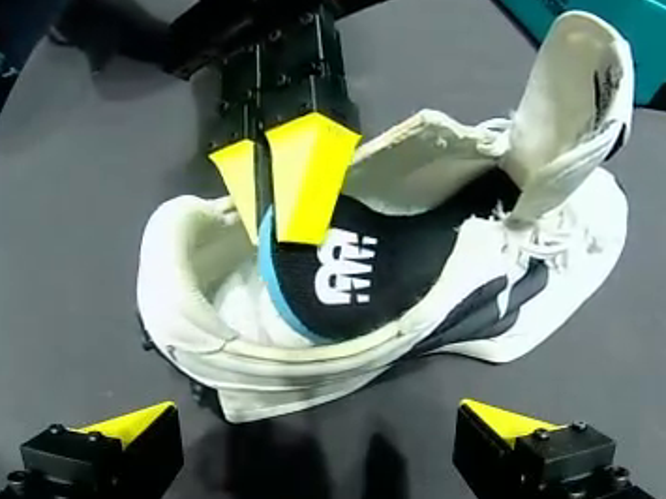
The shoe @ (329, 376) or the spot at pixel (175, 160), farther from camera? The spot at pixel (175, 160).
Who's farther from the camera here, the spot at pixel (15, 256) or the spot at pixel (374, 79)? The spot at pixel (374, 79).
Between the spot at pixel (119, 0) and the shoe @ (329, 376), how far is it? 53.7 cm.
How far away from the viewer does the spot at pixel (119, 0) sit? 39.7 cm.
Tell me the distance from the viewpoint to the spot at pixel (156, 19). 36.5 cm.
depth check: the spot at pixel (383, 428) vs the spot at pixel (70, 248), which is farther The spot at pixel (70, 248).
